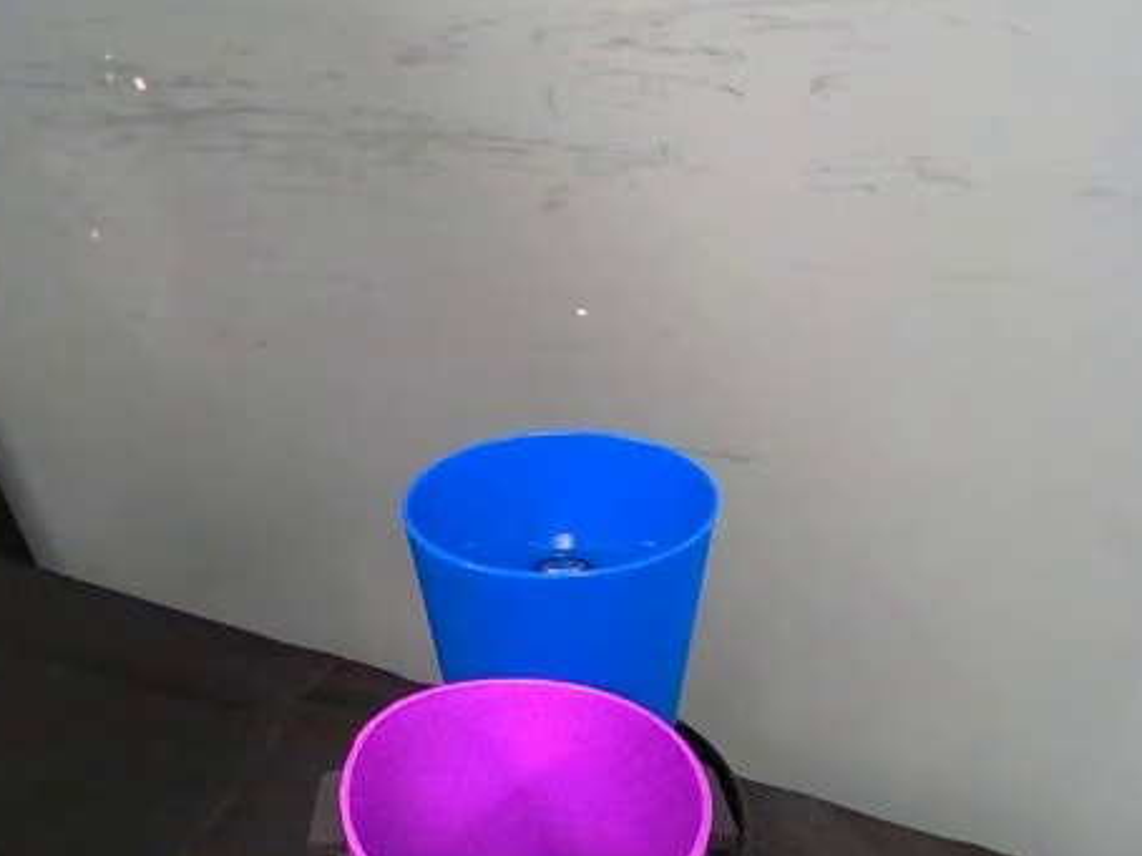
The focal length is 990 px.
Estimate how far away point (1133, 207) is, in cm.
46.4
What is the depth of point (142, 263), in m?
0.776
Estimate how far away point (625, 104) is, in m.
0.545
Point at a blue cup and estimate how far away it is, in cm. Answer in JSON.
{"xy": [562, 542], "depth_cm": 22.1}
